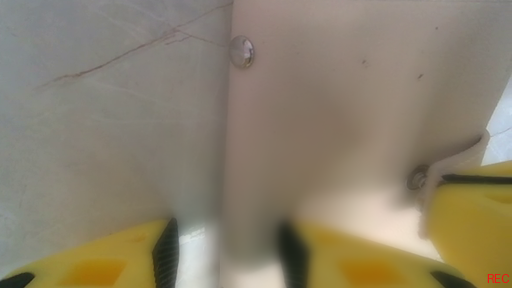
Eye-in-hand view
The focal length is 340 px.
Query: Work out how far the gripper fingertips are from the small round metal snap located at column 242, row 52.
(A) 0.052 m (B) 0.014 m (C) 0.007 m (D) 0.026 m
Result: A
